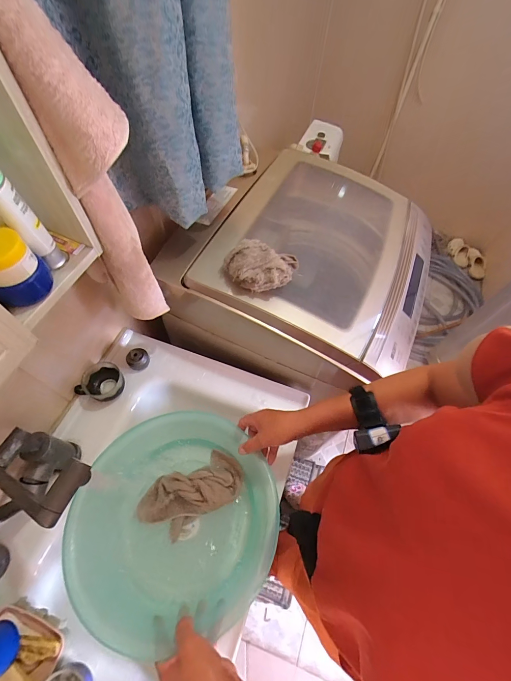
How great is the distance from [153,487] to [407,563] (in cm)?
47.1

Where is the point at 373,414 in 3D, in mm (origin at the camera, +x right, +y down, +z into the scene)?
(178, 111, 452)

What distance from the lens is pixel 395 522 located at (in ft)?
0.81

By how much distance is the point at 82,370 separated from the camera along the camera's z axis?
650 millimetres

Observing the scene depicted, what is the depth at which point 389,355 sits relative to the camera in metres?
0.59

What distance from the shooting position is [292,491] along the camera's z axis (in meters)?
1.25

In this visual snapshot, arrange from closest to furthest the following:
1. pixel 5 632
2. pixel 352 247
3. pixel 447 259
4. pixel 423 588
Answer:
pixel 423 588 → pixel 5 632 → pixel 352 247 → pixel 447 259

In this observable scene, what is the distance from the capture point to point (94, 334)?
2.167 feet

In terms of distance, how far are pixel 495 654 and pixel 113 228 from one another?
0.54 meters

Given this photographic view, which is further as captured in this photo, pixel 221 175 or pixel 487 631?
pixel 221 175

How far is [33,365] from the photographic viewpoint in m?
0.55

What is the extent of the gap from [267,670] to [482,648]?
4.015ft

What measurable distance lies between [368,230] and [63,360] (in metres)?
0.82

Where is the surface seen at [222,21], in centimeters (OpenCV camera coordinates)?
(-4.6, -44.6, 42.1)

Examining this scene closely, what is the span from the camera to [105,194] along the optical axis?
396mm

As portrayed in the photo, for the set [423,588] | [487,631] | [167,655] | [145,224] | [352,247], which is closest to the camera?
[487,631]

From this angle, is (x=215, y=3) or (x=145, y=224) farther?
(x=145, y=224)

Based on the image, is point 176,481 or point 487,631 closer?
point 487,631

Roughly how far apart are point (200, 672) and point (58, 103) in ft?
2.05

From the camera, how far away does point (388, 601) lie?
22.0 centimetres

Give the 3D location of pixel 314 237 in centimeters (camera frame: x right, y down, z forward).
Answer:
(18.1, -31.2, 91.8)

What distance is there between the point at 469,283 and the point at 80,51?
85.08 inches

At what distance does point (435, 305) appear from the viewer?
1790 millimetres
